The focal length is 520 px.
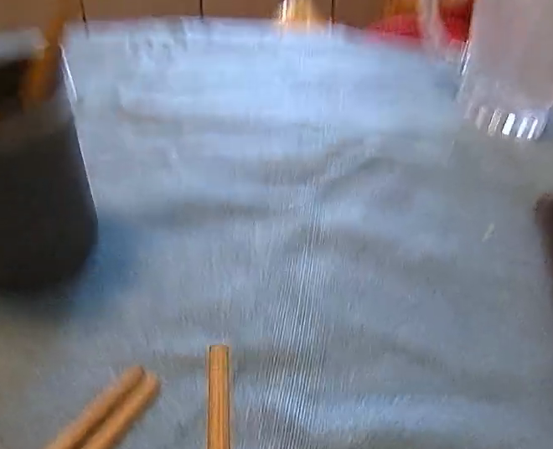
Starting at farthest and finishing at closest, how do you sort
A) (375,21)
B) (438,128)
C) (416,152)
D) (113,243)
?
1. (375,21)
2. (438,128)
3. (416,152)
4. (113,243)

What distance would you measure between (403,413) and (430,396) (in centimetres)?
1.5

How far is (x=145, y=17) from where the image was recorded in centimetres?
143.7

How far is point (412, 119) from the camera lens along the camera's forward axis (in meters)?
0.379

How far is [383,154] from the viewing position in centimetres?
33.8

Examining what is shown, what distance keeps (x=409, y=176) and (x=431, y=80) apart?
164mm

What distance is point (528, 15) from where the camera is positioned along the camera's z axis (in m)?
0.329

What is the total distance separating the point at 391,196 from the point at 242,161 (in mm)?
94

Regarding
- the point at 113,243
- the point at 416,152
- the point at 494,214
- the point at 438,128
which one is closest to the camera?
the point at 113,243

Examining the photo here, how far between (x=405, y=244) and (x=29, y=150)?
0.192m

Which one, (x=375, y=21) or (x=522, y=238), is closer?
(x=522, y=238)

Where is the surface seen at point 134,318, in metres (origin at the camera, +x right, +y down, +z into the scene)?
(-0.066, 0.043, 0.228)

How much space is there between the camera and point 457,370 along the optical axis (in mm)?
214

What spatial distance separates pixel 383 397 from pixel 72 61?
425mm

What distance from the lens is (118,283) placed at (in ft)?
0.802

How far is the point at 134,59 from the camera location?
45.5cm

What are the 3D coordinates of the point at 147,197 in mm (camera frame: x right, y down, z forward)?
(-74, -17, 295)

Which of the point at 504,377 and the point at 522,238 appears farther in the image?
the point at 522,238

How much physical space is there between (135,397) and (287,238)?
11.8 centimetres

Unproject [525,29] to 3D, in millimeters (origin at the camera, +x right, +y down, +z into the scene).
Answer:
(188, -155, 337)

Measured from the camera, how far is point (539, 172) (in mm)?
342

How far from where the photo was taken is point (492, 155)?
1.153 feet

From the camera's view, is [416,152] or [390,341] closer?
[390,341]
